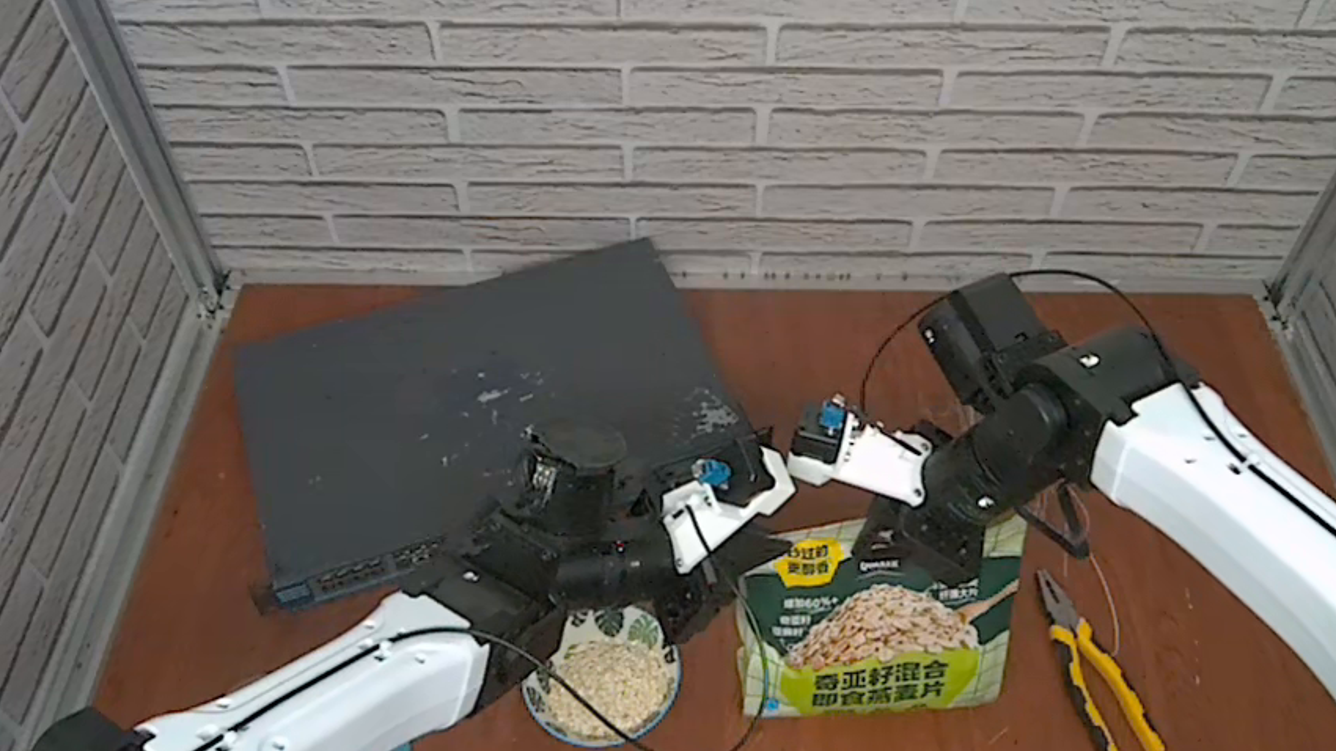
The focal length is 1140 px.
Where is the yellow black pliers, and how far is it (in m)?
(1075, 640), 0.954 m
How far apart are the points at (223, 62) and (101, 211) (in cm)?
18.2
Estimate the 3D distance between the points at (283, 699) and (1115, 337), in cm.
46.1
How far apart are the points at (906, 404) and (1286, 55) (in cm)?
47.4
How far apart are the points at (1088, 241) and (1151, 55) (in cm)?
22.6
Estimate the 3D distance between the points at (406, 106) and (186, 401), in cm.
38.1
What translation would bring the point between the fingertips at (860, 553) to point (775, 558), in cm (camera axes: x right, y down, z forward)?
-6.3, 0.1, -1.6
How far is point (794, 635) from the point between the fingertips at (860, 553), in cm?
7.9
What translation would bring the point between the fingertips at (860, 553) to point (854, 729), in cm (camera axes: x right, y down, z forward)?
0.8, 15.4, 9.0
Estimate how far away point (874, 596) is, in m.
0.850
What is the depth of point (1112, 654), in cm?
95.7
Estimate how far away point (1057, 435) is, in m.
0.604
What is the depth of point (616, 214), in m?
1.204
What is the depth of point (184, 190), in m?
1.164
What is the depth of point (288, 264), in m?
1.262
